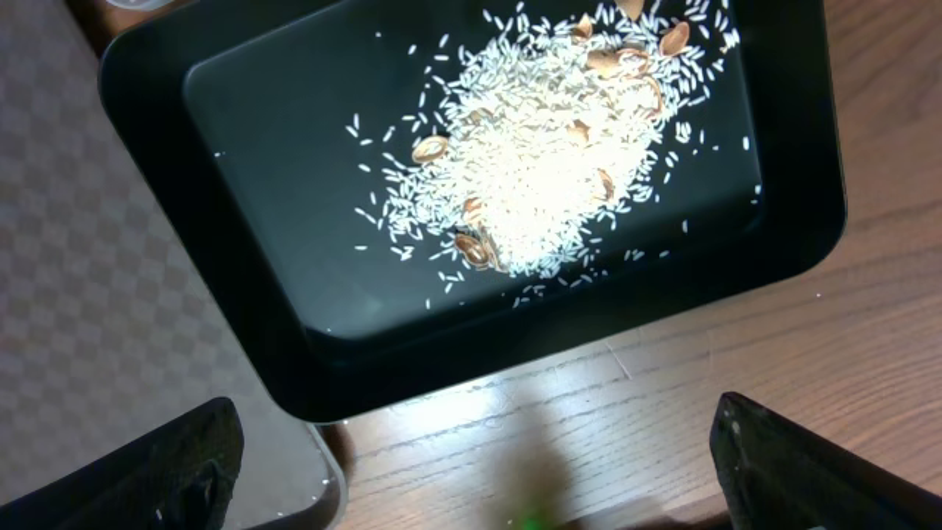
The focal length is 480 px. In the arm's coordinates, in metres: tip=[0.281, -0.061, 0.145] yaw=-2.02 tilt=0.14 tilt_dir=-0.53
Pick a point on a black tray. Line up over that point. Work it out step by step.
Black tray: at (237, 80)
Spot straight below the gripper: (464, 245)
Offset right in the image ≈ -0.105 m
Offset up in the image ≈ 0.080 m
Image right, in the arm's axes = (cos(yaw), sin(yaw)) = (cos(-2.02), sin(-2.02)) = (-0.434, -0.901)
Image up, in the arm's axes = (-sin(yaw), cos(yaw)) = (0.901, -0.434)
Move = offset right · image right + offset up · image up = -0.105 · (-0.434, -0.901) + 0.080 · (0.901, -0.434) = (0.118, 0.060) m
Target = tip + move = (0.281, -0.061) + (0.118, 0.060) = (0.399, -0.001) m
Distance to move = √(0.118² + 0.060²) = 0.132 m
Lined up already (within 0.02 m)? 0.132 ≥ 0.02, so no
